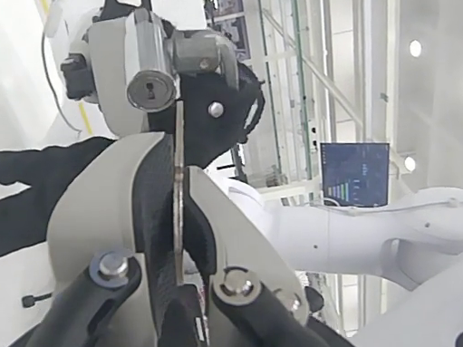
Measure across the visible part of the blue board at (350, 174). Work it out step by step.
Real size ≈ 56.8 cm
Opposite edges: (322, 174), (389, 174)
Apparent size = 389 − 322 = 67 px
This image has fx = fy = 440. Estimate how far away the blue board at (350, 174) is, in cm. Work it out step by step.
Depth = focal length × real size ÷ apparent size = 440 × 56.8 ÷ 67 = 373.0 cm
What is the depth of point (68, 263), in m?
0.101
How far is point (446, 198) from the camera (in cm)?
51.2
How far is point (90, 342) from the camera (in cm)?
8.2
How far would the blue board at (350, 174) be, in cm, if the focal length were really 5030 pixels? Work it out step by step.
Depth = focal length × real size ÷ apparent size = 5030 × 56.8 ÷ 67 = 4264.2 cm
